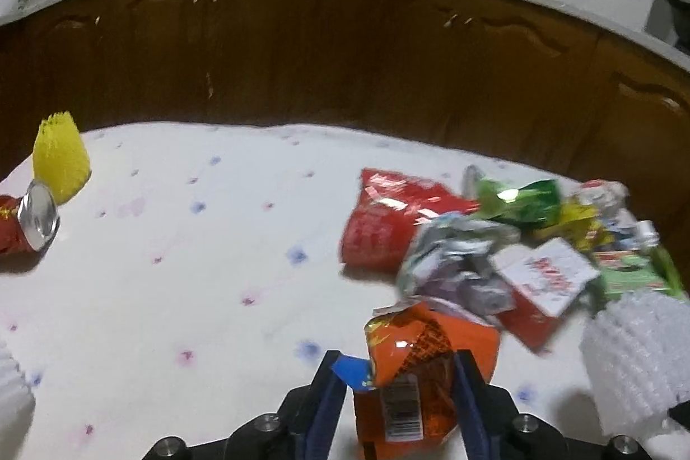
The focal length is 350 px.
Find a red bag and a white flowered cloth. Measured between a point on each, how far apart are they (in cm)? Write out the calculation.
Red bag: at (385, 223), depth ≈ 20.2 cm
White flowered cloth: at (189, 296), depth ≈ 18.4 cm
Offset in the image plane ≈ 12.7 cm
Depth offset = 20.2 − 18.4 = 1.8 cm
Total distance = √(offset in the image plane² + depth offset²) = √(12.7² + 1.8²) = 12.8 cm
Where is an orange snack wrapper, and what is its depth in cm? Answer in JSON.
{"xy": [413, 380], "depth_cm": 12.2}
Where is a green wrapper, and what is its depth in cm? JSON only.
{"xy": [519, 201], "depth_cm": 26.0}
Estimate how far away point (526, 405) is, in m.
0.178
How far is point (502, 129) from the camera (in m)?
0.917
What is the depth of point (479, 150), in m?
1.016
